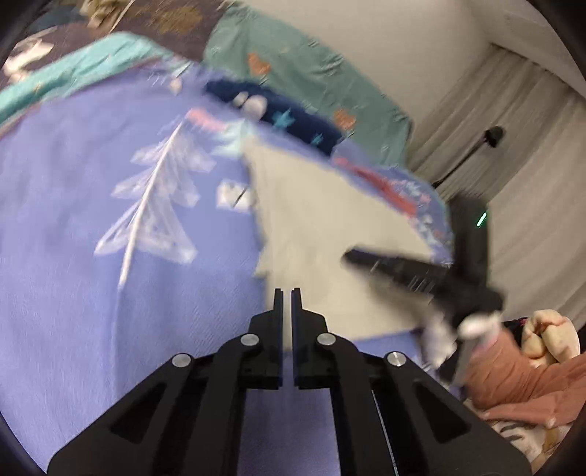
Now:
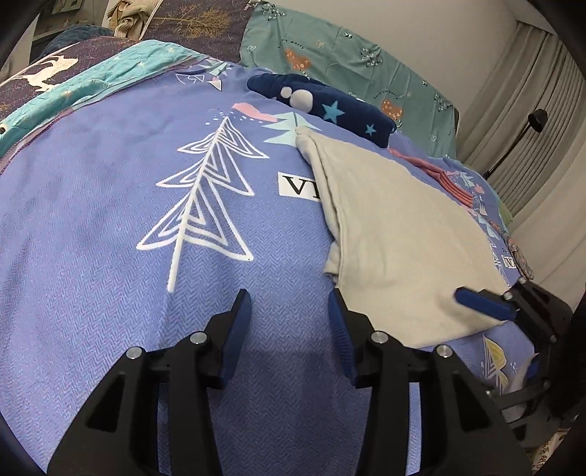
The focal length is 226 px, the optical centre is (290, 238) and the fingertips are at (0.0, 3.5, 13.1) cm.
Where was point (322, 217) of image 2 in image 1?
[258, 223]
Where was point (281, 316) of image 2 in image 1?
[212, 316]
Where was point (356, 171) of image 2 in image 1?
[295, 180]
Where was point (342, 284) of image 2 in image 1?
[270, 285]
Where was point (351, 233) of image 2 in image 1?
[282, 238]
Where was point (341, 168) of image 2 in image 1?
[280, 177]
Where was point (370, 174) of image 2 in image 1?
[308, 184]
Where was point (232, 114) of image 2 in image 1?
[187, 119]
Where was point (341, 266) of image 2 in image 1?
[270, 269]
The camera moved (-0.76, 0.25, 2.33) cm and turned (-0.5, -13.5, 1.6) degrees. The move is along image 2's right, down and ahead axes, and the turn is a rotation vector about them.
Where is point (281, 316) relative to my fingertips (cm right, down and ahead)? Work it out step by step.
In image 1: (212, 316)
Lens distortion: too large to triangulate
Estimated depth ≈ 11.8 cm
Right of the camera ≈ -0.5 cm
Down from the camera ≈ 4.3 cm
From the fingertips = (right, down, depth) − fingertips = (-0.5, 4.3, 11.8) − (0.0, 3.5, 13.1) = (-0.5, 0.8, -1.3) cm
If I closed now, would that point be between the fingertips? yes
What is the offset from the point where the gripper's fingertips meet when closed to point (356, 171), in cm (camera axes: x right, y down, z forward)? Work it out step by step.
In image 1: (295, 180)
Lens distortion: small
With the camera's turn undone = (295, 180) rotated by (0.5, 13.5, -1.6) degrees = (348, 175)
Parallax in x = 348 − 356 = -8 px, too small to triangulate
Estimated depth ≈ 24.5 cm
Right of the camera ≈ 7.7 cm
Down from the camera ≈ -7.8 cm
From the fingertips = (right, down, depth) − fingertips = (7.7, -7.8, 24.5) − (0.0, 3.5, 13.1) = (7.7, -11.3, 11.4) cm
If I closed now, would that point be between the fingertips? no
